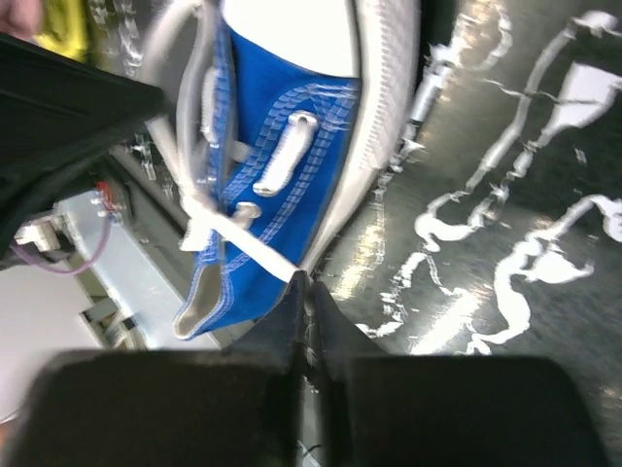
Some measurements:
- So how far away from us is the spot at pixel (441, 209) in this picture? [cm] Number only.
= 16.7
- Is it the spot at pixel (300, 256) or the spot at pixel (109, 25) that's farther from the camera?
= spot at pixel (109, 25)
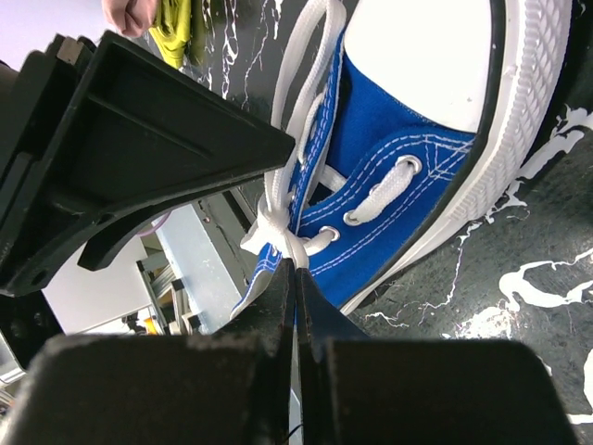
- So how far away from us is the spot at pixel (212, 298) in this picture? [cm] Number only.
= 65.6
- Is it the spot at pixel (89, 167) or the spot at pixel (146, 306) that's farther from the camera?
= spot at pixel (146, 306)
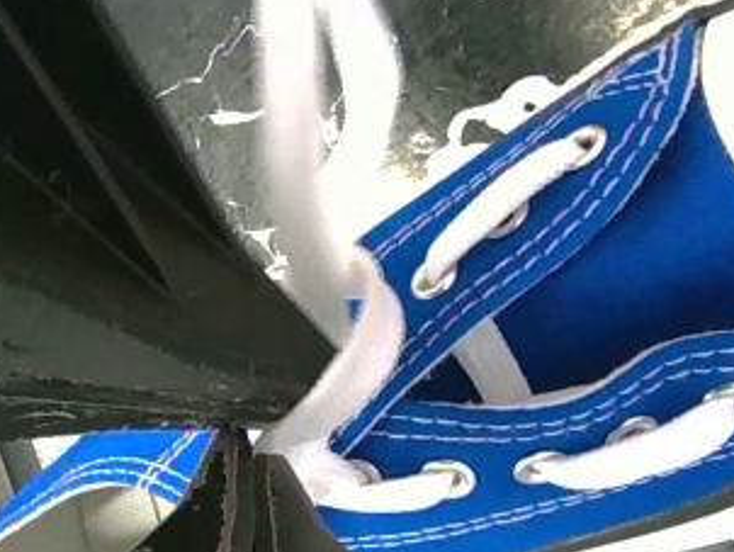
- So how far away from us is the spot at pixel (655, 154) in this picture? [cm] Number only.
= 15.8
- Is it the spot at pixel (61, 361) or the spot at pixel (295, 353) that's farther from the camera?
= spot at pixel (295, 353)
